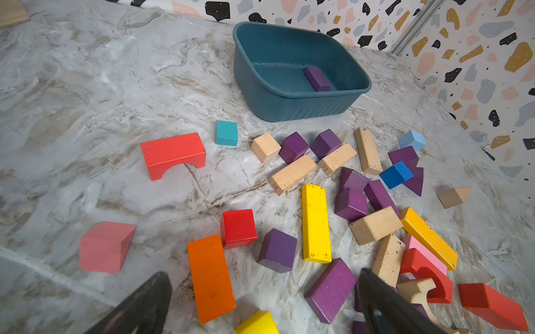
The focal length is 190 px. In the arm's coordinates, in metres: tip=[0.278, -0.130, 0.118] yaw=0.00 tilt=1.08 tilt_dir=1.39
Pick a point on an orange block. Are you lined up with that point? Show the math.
Orange block: at (212, 287)
Where the gripper would land if lowered vertically: (231, 290)
Error right in the image ~ -0.020 m
Error up in the image ~ 0.000 m
Image right, in the arm's axes = (cos(yaw), sin(yaw)) = (cos(0.00), sin(0.00)) = (1.000, 0.000)
Image up, in the arm's axes = (-sin(yaw), cos(yaw)) = (0.000, 1.000)
Move = error right * image right + error up * image up = -0.020 * (1.000, 0.000) + 0.000 * (0.000, 1.000) = (-0.020, 0.000) m
Target = tip + move = (0.278, -0.130) + (-0.020, 0.000) = (0.258, -0.130) m
Distance to move = sqrt((-0.020)**2 + 0.000**2) = 0.02000 m
Lined up (within 0.02 m)? 0.02000 >= 0.02, so no
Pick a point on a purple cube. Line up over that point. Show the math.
Purple cube: at (326, 297)
Where the gripper would land if lowered vertically: (231, 290)
Error right in the image ~ 0.094 m
Error up in the image ~ -0.006 m
Image right, in the arm's axes = (cos(yaw), sin(yaw)) = (cos(0.00), sin(0.00)) = (1.000, 0.000)
Image up, in the arm's axes = (-sin(yaw), cos(yaw)) = (0.000, 1.000)
Move = error right * image right + error up * image up = 0.094 * (1.000, 0.000) + (-0.006) * (0.000, 1.000) = (0.094, -0.006) m
Target = tip + move = (0.278, -0.130) + (0.094, -0.006) = (0.372, -0.136) m
Distance to move = sqrt(0.094**2 + (-0.006)**2) = 0.094 m
Lined up before moving (within 0.02 m)? 0.094 >= 0.02, so no
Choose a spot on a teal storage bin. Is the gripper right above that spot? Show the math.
Teal storage bin: at (275, 50)
Where the gripper would land if lowered vertically: (231, 290)
Error right in the image ~ 0.044 m
Error up in the image ~ 0.371 m
Image right, in the arm's axes = (cos(yaw), sin(yaw)) = (cos(0.00), sin(0.00)) = (1.000, 0.000)
Image up, in the arm's axes = (-sin(yaw), cos(yaw)) = (0.000, 1.000)
Move = error right * image right + error up * image up = 0.044 * (1.000, 0.000) + 0.371 * (0.000, 1.000) = (0.044, 0.371) m
Target = tip + move = (0.278, -0.130) + (0.044, 0.371) = (0.322, 0.241) m
Distance to move = sqrt(0.044**2 + 0.371**2) = 0.374 m
Lined up (within 0.02 m)? 0.374 >= 0.02, so no
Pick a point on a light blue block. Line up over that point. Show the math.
Light blue block: at (225, 128)
Where the gripper would land if lowered vertically: (231, 290)
Error right in the image ~ -0.028 m
Error up in the image ~ 0.171 m
Image right, in the arm's axes = (cos(yaw), sin(yaw)) = (cos(0.00), sin(0.00)) = (1.000, 0.000)
Image up, in the arm's axes = (-sin(yaw), cos(yaw)) = (0.000, 1.000)
Move = error right * image right + error up * image up = -0.028 * (1.000, 0.000) + 0.171 * (0.000, 1.000) = (-0.028, 0.171) m
Target = tip + move = (0.278, -0.130) + (-0.028, 0.171) = (0.250, 0.041) m
Distance to move = sqrt((-0.028)**2 + 0.171**2) = 0.173 m
Lined up before moving (within 0.02 m)? 0.173 >= 0.02, so no
